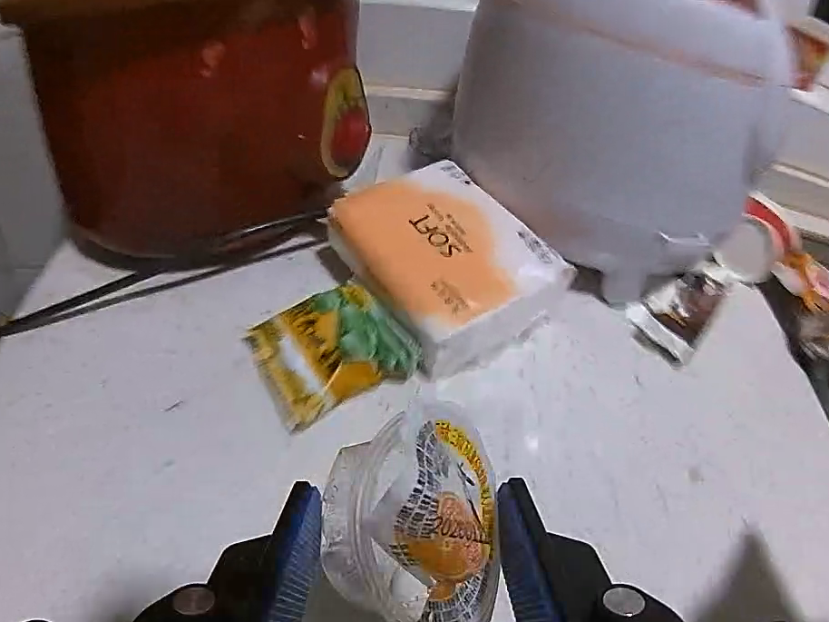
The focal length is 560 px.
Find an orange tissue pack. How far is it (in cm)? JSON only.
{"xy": [444, 260], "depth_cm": 27.7}
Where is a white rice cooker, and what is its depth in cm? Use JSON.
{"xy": [626, 92], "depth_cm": 23.3}
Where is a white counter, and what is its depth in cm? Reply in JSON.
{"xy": [118, 446], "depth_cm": 23.3}
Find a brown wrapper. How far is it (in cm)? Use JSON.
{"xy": [680, 314], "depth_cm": 32.8}
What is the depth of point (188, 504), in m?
0.219
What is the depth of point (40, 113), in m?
0.243
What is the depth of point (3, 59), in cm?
37.3
